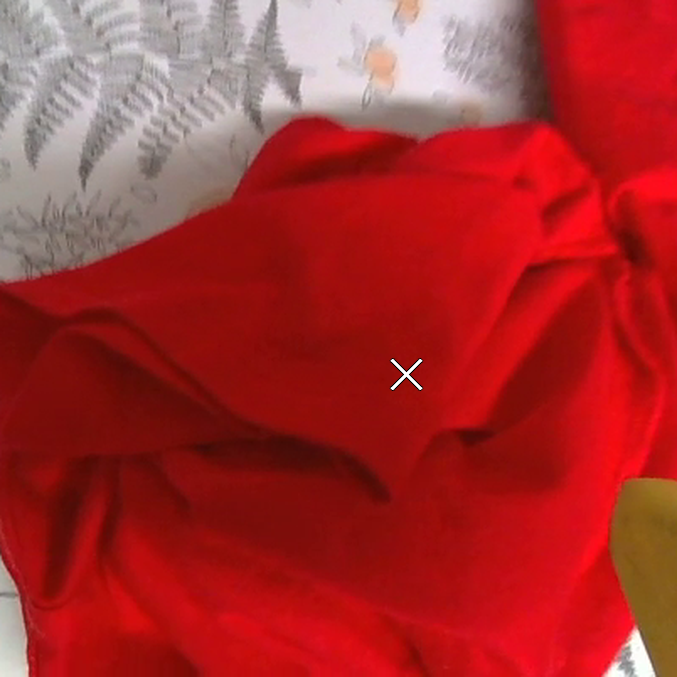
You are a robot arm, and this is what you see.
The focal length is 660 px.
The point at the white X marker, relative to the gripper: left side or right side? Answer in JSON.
{"result": "right"}

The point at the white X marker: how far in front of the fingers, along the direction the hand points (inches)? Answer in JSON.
{"result_in": 2.5}

